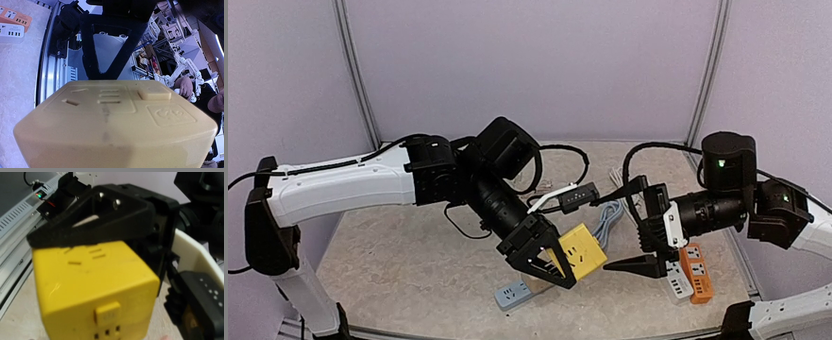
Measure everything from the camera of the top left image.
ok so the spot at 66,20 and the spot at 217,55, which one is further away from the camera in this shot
The spot at 217,55.
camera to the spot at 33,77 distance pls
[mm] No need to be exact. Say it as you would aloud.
Three hundred one millimetres.
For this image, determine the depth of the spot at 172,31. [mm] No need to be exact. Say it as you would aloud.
Three thousand three hundred fifty-five millimetres.
